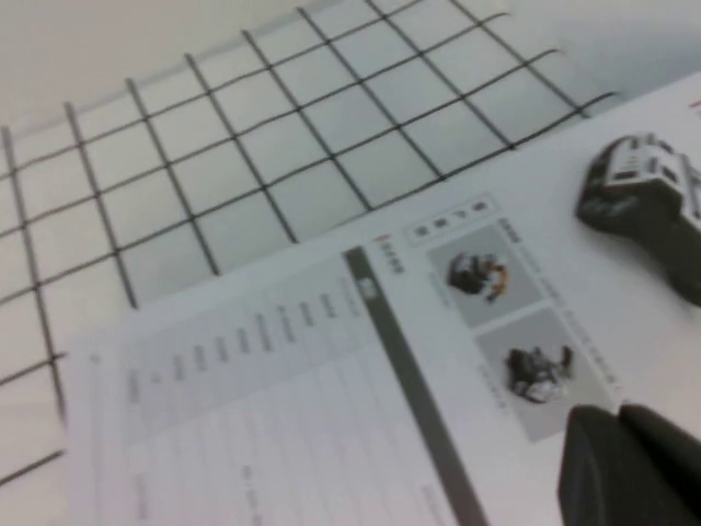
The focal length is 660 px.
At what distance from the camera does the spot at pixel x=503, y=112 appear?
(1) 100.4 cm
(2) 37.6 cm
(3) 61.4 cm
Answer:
2
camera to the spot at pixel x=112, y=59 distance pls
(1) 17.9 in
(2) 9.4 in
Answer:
1
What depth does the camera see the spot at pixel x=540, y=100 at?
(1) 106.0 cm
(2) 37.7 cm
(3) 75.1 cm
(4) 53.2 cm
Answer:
2
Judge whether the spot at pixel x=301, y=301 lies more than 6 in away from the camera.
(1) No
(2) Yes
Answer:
2
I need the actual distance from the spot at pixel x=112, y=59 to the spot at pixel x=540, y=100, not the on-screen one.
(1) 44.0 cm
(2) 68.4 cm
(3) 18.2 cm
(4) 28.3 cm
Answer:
4
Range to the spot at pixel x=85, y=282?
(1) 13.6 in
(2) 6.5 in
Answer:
1
